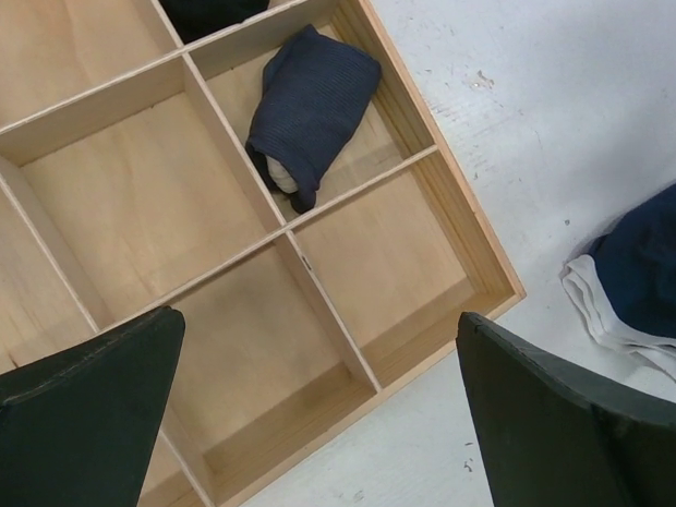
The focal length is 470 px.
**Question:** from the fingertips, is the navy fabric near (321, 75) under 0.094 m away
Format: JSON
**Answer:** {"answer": false}

